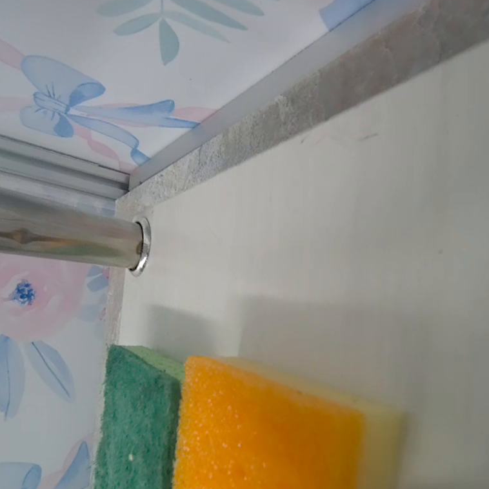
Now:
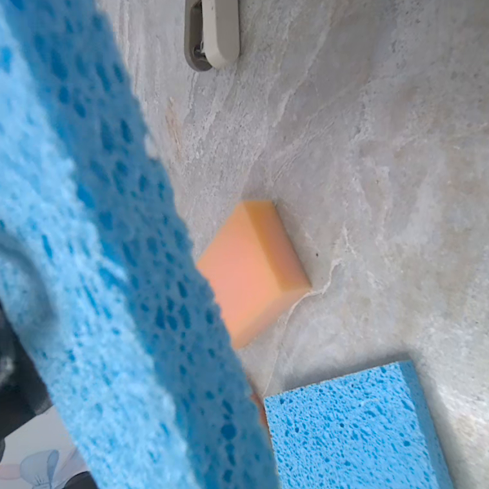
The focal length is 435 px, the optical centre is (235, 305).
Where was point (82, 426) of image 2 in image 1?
moved
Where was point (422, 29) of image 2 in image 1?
out of view
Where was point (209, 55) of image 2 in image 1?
out of view
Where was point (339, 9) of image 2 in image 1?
out of view
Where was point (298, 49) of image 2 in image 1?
out of view
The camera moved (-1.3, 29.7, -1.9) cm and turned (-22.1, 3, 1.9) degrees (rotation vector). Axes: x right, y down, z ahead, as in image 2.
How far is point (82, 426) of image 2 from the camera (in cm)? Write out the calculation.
In image 1: it moved, so can't triangulate
Depth by eye ≈ 11.7 cm
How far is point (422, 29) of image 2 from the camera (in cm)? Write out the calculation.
In image 1: out of view, so can't triangulate
Depth by eye ≈ 21.6 cm
